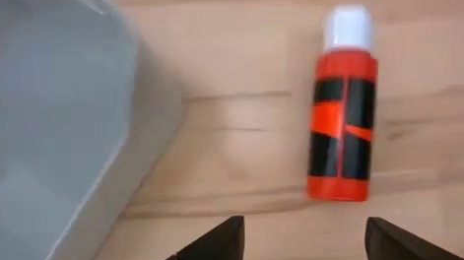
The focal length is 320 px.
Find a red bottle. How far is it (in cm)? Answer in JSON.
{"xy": [342, 122], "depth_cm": 15.9}
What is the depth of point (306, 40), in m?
0.189
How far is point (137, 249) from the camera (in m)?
0.197
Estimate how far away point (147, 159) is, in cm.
19.6
